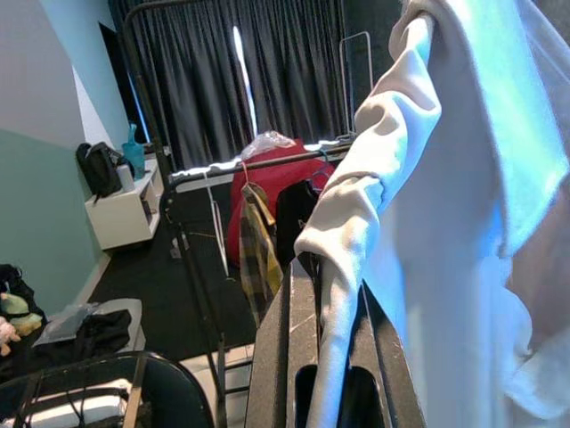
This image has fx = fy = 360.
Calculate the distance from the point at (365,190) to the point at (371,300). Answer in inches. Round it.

1 inch

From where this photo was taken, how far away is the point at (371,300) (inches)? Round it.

3 inches

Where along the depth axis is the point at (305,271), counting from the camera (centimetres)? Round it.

8 centimetres

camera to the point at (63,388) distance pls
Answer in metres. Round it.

0.57 metres

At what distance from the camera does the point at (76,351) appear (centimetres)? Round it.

98 centimetres

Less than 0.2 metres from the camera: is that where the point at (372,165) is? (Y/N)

Y

